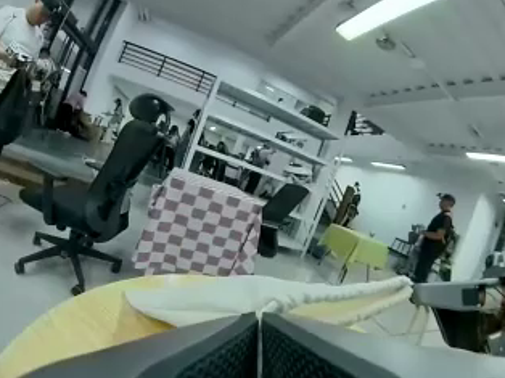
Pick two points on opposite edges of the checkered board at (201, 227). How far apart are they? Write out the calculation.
True span ≈ 68.3 cm
Edge pixels: (148, 220), (258, 236)
Apparent span = √((258 − 148)² + (236 − 220)²) = 111 px
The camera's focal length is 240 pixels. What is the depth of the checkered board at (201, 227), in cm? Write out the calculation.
Depth = focal length × true span ÷ apparent span = 240 × 68.3 ÷ 111 = 147.7 cm
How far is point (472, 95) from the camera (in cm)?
218.4
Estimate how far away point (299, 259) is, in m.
3.40
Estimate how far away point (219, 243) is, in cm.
151.5
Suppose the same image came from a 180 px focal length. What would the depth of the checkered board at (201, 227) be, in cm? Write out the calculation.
Depth = focal length × true span ÷ apparent span = 180 × 68.3 ÷ 111 = 110.8 cm
